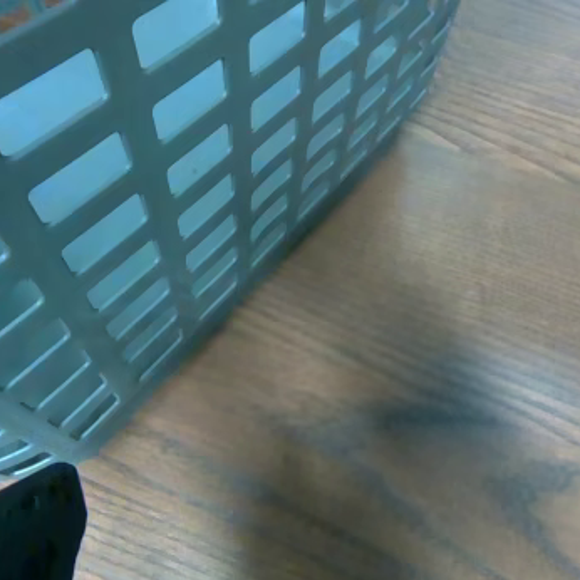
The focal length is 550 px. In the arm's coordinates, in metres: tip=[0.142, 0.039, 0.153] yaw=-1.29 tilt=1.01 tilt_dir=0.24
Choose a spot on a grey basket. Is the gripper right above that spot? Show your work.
Grey basket: pixel (29, 242)
Going straight down, the gripper lands at: (314, 576)
Gap right in the picture ~ -0.072 m
Gap up in the picture ~ 0.056 m
Picture right, in the arm's axes = (cos(yaw), sin(yaw)) = (cos(-1.29), sin(-1.29)) = (0.277, -0.961)
Picture up, in the arm's axes = (-sin(yaw), cos(yaw)) = (0.961, 0.277)
Move = gap right * picture right + gap up * picture up = -0.072 * (0.277, -0.961) + 0.056 * (0.961, 0.277) = (0.034, 0.085) m
Goal = tip + move = (0.142, 0.039) + (0.034, 0.085) = (0.176, 0.124) m
Length of the move = sqrt(0.034**2 + 0.085**2) = 0.092 m
Lined up (within 0.02 m)? 0.092 >= 0.02, so no
